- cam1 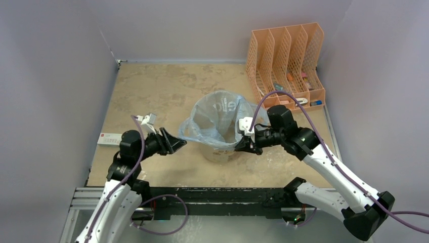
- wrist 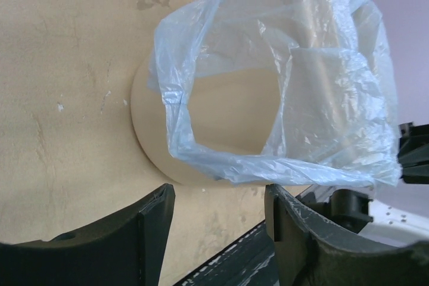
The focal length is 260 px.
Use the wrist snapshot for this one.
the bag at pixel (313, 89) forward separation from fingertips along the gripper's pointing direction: 5.0cm
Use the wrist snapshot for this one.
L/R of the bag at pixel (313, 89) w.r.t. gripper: right
